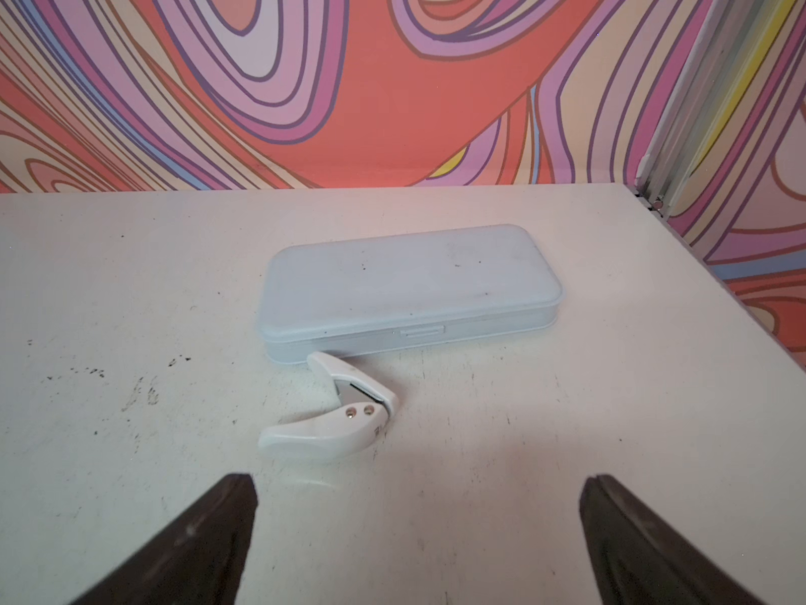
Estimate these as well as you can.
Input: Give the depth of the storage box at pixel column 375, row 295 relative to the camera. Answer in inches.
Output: Depth: 8.7 in.
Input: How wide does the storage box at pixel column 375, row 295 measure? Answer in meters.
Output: It's about 0.085 m across.
